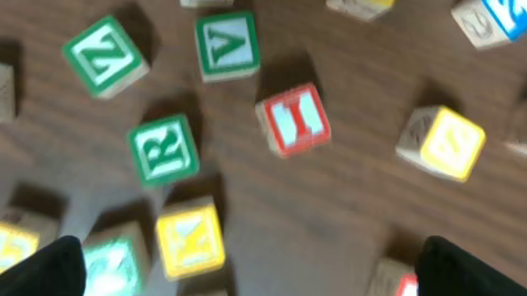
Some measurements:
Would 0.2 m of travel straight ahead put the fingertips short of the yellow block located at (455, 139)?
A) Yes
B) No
B)
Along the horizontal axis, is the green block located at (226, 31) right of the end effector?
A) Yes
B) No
B)
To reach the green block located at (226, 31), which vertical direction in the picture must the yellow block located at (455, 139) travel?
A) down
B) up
B)
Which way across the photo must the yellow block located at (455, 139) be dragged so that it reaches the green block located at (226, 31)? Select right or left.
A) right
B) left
B)
